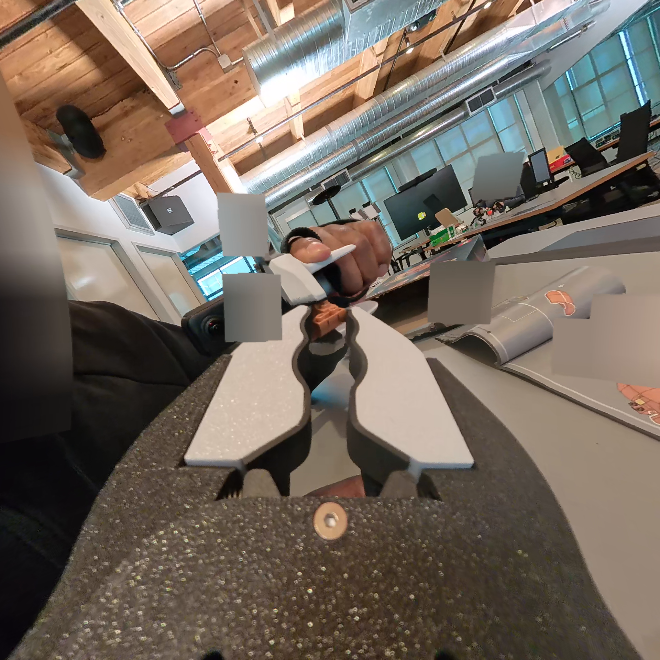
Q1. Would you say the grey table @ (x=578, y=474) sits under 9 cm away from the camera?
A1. no

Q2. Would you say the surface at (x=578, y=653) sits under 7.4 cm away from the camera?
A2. yes

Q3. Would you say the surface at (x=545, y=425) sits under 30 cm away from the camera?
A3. yes

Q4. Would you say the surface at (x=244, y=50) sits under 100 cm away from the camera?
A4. no

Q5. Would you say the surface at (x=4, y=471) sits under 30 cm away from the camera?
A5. yes

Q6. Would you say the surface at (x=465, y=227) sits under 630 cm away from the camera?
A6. yes

